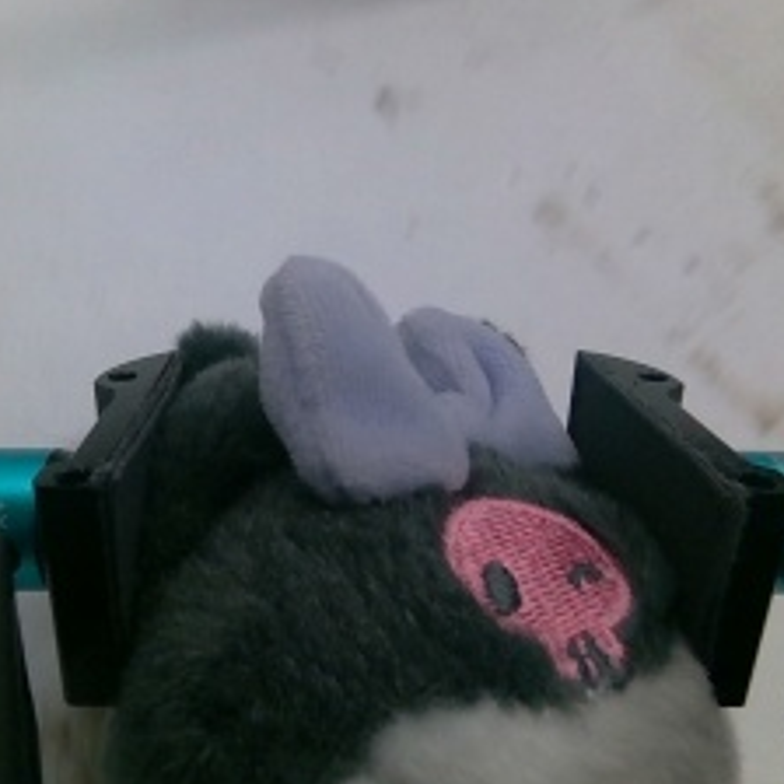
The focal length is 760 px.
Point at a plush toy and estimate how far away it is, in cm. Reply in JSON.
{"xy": [411, 659], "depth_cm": 6.6}
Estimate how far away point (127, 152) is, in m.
0.17
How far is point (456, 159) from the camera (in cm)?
19.2
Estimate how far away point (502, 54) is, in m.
0.22
